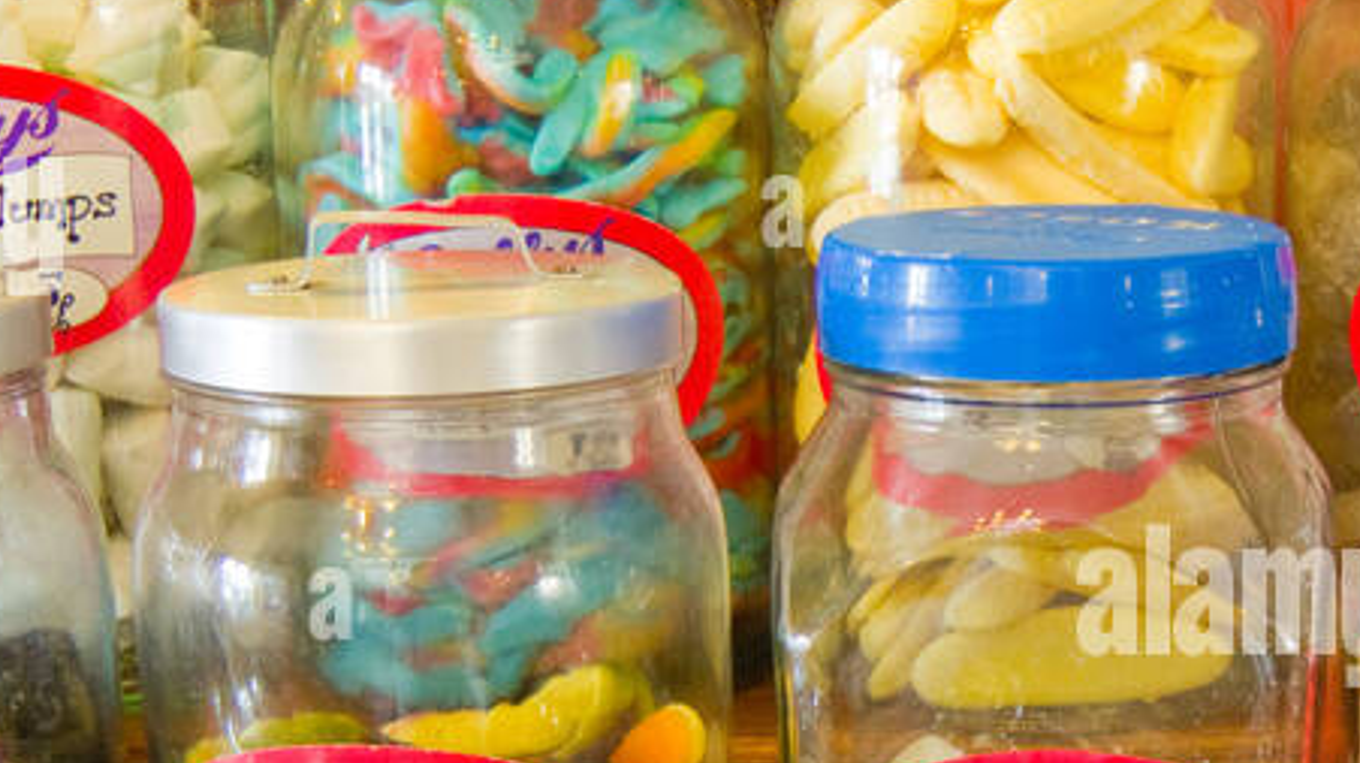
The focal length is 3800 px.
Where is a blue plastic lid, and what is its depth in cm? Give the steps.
Position in the image: (1056, 297)
Endpoints: (818, 297), (1292, 294)
Span in pixels = sqrt((1292 - 818)^2 + (297 - 294)^2) = 474 px
Actual span ≈ 11.0 cm
Depth = focal length * actual span / span in pixels = 3800 * 11.0 / 474 = 88.2 cm
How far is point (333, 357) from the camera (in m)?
0.862
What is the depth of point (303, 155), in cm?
105.6
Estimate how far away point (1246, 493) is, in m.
0.940
